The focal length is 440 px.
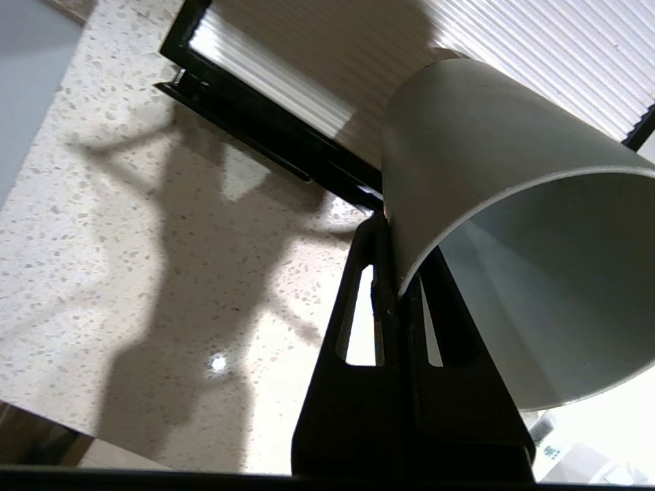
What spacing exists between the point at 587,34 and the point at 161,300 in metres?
0.288

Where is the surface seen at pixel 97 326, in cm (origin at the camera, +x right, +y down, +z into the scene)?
(-15.6, 5.5, 31.1)

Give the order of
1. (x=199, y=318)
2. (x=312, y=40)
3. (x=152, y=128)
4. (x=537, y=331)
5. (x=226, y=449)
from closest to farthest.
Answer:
(x=537, y=331) → (x=312, y=40) → (x=152, y=128) → (x=199, y=318) → (x=226, y=449)

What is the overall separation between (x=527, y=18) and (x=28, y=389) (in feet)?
1.267

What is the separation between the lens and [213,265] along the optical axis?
0.979ft

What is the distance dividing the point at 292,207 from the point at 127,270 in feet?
0.382

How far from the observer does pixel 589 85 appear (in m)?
0.203

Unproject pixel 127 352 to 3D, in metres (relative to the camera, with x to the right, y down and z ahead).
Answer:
(-0.139, 0.075, 0.317)

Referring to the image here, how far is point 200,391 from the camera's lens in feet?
1.081

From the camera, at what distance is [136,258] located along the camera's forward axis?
11.64 inches

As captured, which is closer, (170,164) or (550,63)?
(550,63)

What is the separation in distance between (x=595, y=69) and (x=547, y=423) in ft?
0.910

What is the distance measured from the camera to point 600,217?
0.430ft

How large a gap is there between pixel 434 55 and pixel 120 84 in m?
0.178

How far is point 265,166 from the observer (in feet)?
0.912

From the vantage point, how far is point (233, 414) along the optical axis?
33.7cm

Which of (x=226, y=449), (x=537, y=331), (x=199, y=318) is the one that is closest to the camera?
(x=537, y=331)

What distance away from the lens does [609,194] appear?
0.126 m

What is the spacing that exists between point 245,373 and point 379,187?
0.185 meters

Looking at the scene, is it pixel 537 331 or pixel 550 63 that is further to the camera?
pixel 550 63

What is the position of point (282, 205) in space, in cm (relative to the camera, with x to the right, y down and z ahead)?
(-2.8, -2.5, 28.6)

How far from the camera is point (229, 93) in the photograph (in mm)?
201
